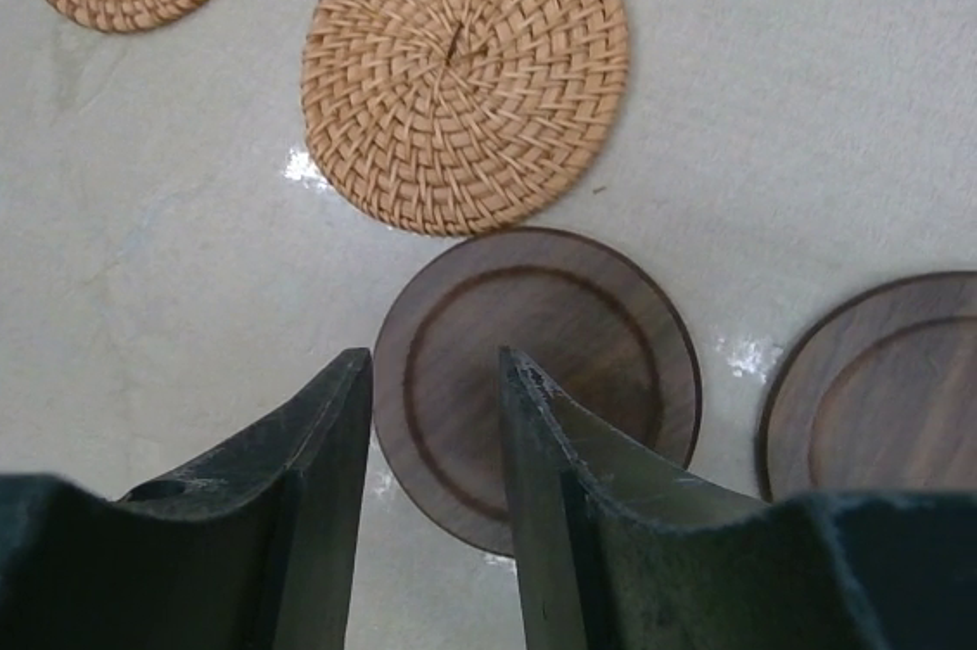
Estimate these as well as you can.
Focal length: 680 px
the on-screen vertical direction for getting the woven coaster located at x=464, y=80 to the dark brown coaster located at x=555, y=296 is down
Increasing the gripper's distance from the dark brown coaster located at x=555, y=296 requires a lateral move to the left.
